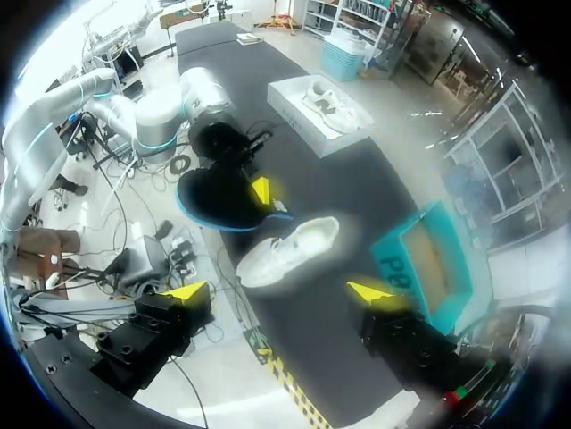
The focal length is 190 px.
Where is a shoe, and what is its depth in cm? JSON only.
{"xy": [287, 251], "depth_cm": 41.1}
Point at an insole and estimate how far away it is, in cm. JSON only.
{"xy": [219, 201], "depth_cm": 19.4}
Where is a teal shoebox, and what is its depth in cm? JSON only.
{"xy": [428, 259], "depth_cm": 54.3}
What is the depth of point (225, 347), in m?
1.018
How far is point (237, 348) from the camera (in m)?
1.026
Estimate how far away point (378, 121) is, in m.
1.884
